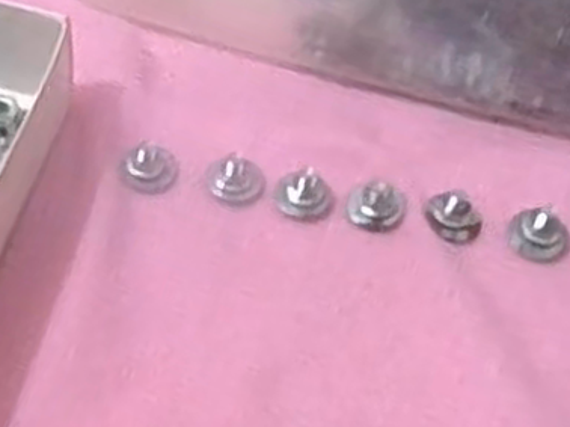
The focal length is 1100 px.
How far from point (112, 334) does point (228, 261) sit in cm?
4.4

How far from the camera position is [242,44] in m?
0.396

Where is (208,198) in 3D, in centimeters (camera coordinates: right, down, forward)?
(-2.5, -0.5, 35.6)

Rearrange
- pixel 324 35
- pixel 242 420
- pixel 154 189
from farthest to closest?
1. pixel 324 35
2. pixel 154 189
3. pixel 242 420

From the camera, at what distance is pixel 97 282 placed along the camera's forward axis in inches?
13.06

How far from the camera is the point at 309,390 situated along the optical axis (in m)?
0.321

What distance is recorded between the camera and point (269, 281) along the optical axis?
34.1 centimetres

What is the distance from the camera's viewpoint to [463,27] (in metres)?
0.399

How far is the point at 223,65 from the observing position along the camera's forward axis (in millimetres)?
390

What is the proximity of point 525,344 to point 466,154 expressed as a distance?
0.235ft

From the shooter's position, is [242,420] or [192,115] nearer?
[242,420]

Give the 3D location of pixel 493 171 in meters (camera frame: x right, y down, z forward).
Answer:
(0.067, -0.014, 0.370)

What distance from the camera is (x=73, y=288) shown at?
0.329 metres

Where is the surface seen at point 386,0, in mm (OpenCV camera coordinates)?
(37, -78, 407)

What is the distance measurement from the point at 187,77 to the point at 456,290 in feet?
0.388

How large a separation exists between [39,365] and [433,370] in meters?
0.113

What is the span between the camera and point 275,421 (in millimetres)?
315

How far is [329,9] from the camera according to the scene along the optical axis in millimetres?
406

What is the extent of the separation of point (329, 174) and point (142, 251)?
67 mm

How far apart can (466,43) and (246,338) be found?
140mm

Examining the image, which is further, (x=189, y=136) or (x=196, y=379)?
(x=189, y=136)

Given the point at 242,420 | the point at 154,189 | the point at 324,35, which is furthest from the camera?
the point at 324,35

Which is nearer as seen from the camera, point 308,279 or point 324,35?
point 308,279
